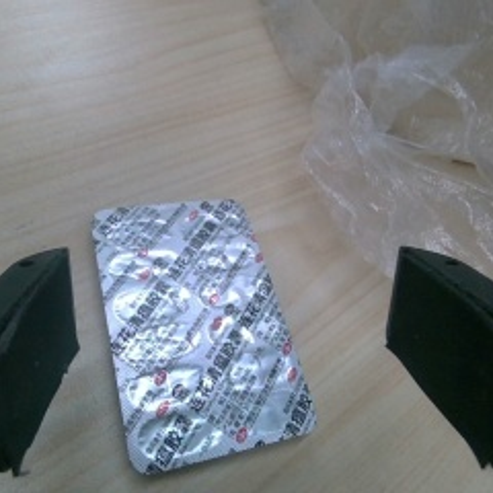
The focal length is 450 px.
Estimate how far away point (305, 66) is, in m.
0.22
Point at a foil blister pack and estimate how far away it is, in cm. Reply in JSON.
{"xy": [212, 385], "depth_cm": 13.3}
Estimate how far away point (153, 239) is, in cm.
15.4
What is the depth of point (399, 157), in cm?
16.2
